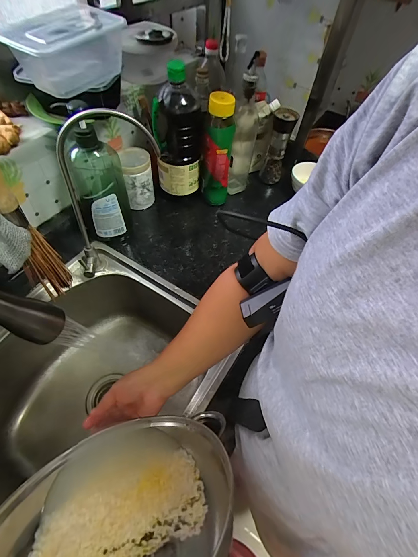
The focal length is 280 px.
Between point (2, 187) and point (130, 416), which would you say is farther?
point (130, 416)

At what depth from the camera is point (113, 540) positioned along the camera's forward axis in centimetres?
32.3

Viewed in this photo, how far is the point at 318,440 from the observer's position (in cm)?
20.2

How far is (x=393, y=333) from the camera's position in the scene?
16.5 centimetres

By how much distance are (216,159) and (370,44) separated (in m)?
0.640

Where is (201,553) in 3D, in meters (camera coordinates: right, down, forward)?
(-0.008, 0.288, 0.296)

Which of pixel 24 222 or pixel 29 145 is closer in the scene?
pixel 24 222

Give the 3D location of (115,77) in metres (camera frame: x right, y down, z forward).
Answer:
(-0.159, -0.343, 0.483)

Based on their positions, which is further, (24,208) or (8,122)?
(24,208)

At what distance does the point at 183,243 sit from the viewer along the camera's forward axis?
661mm

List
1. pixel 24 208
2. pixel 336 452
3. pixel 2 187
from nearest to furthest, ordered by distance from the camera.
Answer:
1. pixel 336 452
2. pixel 2 187
3. pixel 24 208

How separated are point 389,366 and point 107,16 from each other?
0.628 meters

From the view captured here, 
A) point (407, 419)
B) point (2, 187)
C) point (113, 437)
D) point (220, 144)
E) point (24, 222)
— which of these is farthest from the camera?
point (220, 144)

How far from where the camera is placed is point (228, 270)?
0.381 meters

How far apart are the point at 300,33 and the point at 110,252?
27.71 inches

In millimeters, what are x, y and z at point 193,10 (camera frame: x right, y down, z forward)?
(-37, -639, 674)

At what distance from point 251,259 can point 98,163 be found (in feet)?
1.188

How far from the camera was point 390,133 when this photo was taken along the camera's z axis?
18.2cm

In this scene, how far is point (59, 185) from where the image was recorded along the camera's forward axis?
59.2 cm

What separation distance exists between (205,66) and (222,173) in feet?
0.932

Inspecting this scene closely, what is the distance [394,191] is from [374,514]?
18.3 centimetres

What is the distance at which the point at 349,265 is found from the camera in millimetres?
191

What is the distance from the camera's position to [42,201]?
0.579 metres
